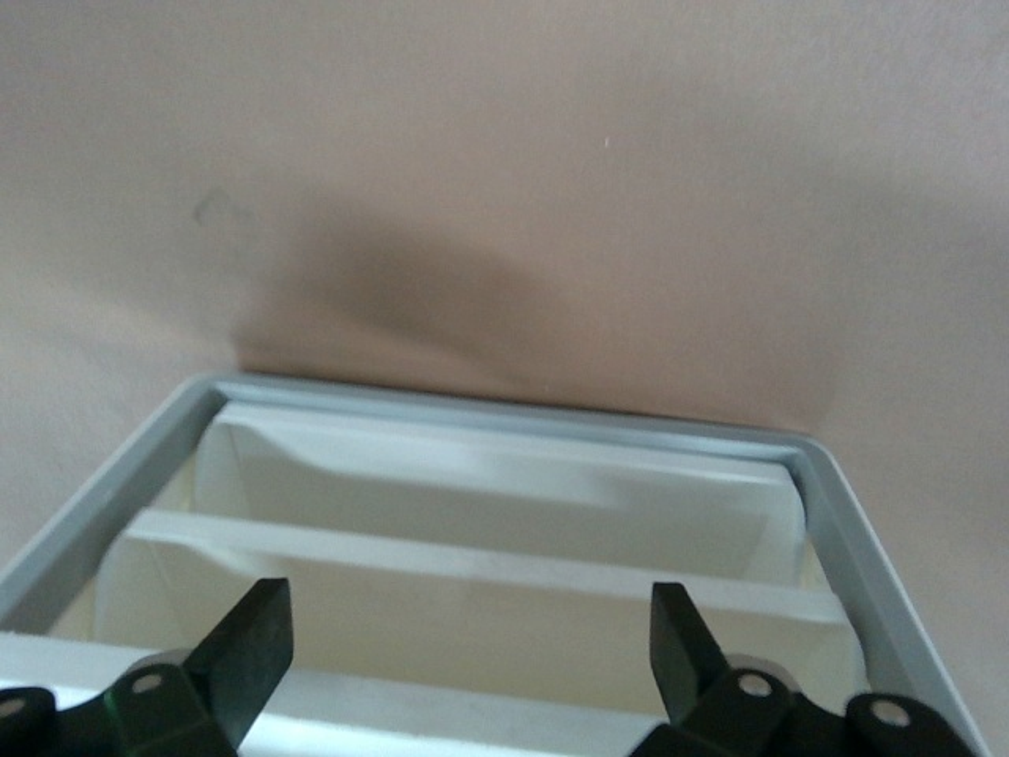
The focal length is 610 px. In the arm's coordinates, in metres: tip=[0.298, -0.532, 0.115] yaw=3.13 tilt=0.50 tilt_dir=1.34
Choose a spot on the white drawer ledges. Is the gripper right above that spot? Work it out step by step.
White drawer ledges: at (473, 554)
Spot straight below the gripper: (518, 372)
Offset right in the picture ≈ -0.007 m
Offset up in the picture ≈ -0.021 m
Picture right, in the arm's axes = (cos(yaw), sin(yaw)) = (cos(3.13), sin(3.13)) = (-1.000, 0.012)
Picture up, in the arm's axes = (-sin(yaw), cos(yaw)) = (-0.012, -1.000)
Move = offset right * picture right + offset up * picture up = -0.007 * (-1.000, 0.012) + (-0.021) * (-0.012, -1.000) = (0.007, 0.021) m
Goal = tip + move = (0.298, -0.532) + (0.007, 0.021) = (0.305, -0.511) m
Length of the move = sqrt(0.007^2 + 0.021^2) = 0.022 m
Lined up (within 0.02 m)? 0.022 >= 0.02, so no
